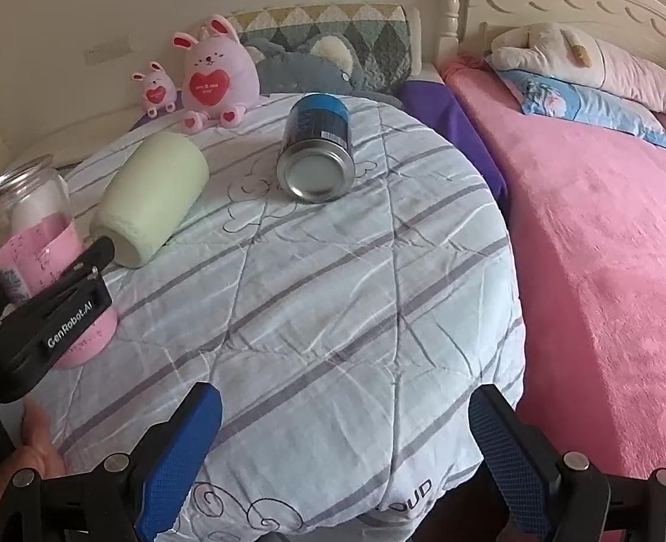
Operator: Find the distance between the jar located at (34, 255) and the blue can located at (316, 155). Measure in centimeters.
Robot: 21.5 centimeters
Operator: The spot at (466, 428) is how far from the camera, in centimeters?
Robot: 20.6 centimeters
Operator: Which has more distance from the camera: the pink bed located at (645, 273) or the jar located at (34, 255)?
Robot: the pink bed
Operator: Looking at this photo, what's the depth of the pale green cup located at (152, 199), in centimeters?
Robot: 25.7 centimeters
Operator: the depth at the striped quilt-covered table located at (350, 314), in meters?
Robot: 0.227 meters
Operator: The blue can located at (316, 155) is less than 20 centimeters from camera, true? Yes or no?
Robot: no
